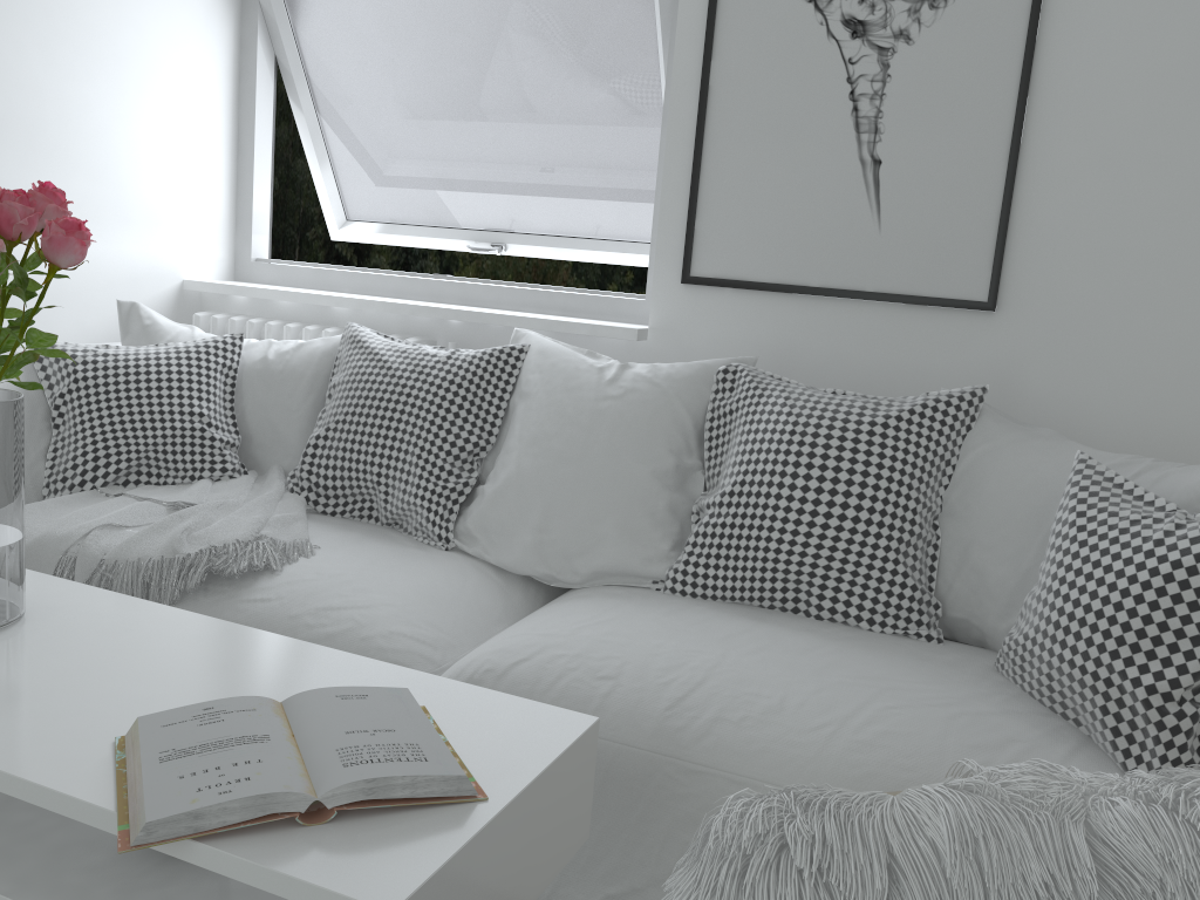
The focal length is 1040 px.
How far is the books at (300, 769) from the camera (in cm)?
108.1
